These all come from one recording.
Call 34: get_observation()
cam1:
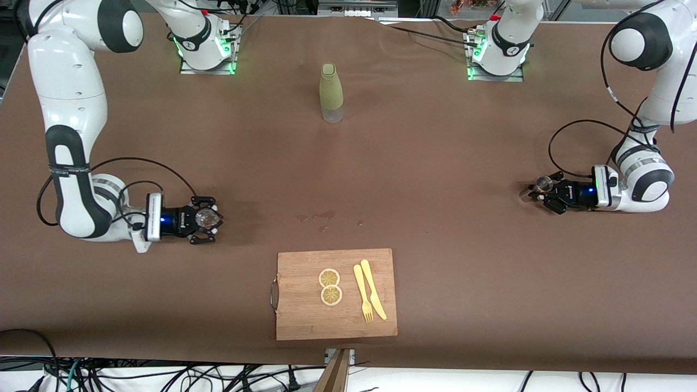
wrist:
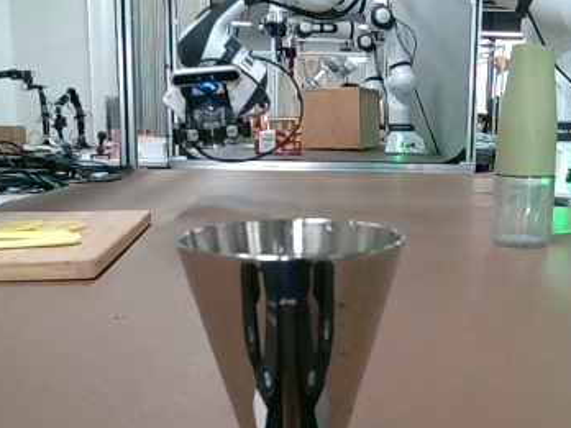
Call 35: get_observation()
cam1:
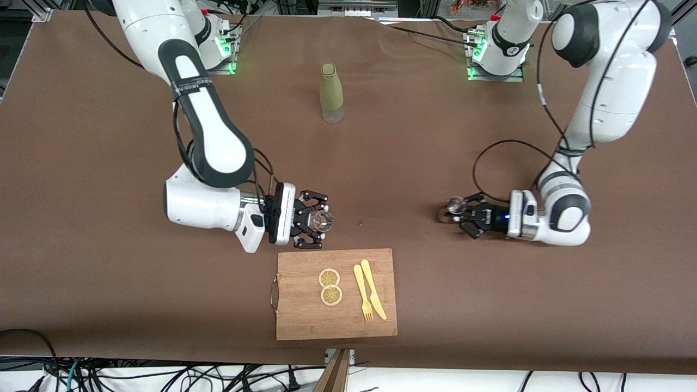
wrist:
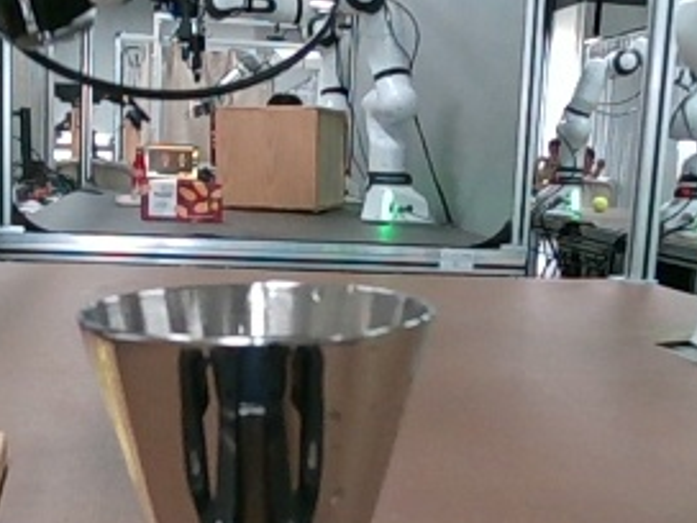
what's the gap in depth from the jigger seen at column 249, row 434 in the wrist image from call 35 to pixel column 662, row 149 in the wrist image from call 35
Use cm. 161.1 cm
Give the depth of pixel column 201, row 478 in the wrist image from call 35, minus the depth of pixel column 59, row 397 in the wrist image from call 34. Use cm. -21.2 cm
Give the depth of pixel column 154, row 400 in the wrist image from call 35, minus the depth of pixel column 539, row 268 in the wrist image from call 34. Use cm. -50.9 cm
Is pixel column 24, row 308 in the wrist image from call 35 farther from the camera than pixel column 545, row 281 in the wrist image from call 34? yes
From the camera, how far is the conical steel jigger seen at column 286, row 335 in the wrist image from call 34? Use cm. 11.5 cm
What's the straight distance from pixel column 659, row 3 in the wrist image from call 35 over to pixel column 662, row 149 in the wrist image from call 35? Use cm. 24.2 cm
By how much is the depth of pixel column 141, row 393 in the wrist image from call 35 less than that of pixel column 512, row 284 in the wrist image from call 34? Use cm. 44.0 cm
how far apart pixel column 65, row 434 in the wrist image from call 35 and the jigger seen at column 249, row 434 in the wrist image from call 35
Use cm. 57.7 cm
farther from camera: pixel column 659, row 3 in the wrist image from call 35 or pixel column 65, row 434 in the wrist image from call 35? pixel column 659, row 3 in the wrist image from call 35
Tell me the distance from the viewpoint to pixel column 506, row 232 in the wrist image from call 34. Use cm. 74.7 cm
